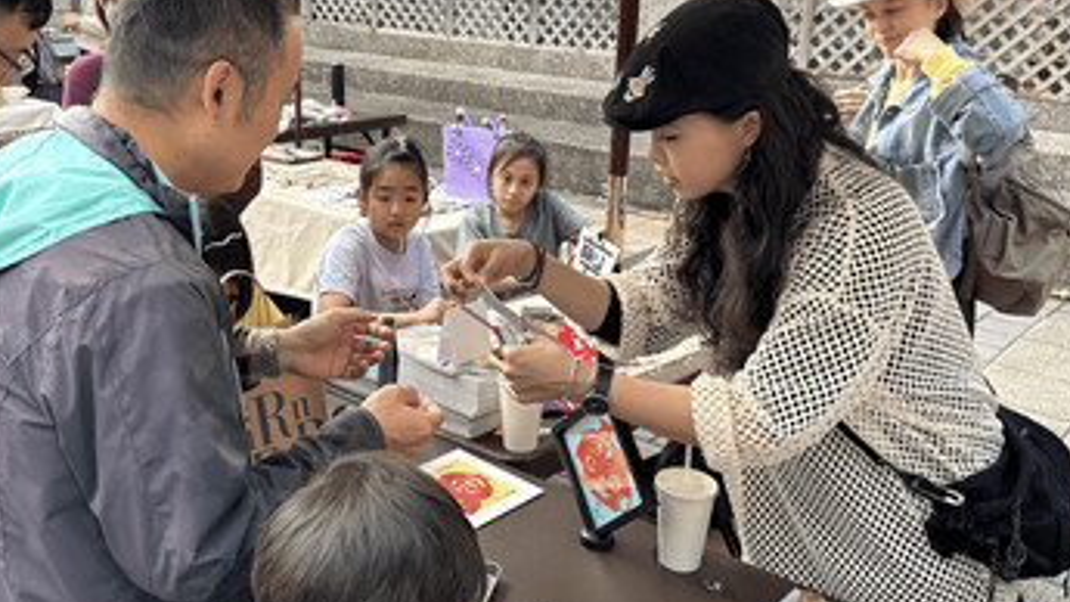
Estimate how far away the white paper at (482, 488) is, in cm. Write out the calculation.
Endpoints: (422, 466), (543, 493)
Physical span ≈ 25.3 cm
Span in the image = √((543 − 422)² + (493 − 466)²) = 124 px
Focal length ≈ 1040 px
Distance from the camera = focal length × physical span ÷ span in the image = 1040 × 25.3 ÷ 124 = 212.2 cm
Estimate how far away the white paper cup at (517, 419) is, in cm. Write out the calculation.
Endpoints: (505, 378), (505, 450)
Physical span ≈ 16.3 cm
Span in the image = 450 − 378 = 72 px
Distance from the camera = focal length × physical span ÷ span in the image = 1040 × 16.3 ÷ 72 = 235.4 cm
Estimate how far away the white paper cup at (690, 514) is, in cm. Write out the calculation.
Endpoints: (686, 467), (686, 574)
Physical span ≈ 18.6 cm
Span in the image = 574 − 467 = 107 px
Distance from the camera = focal length × physical span ÷ span in the image = 1040 × 18.6 ÷ 107 = 180.8 cm
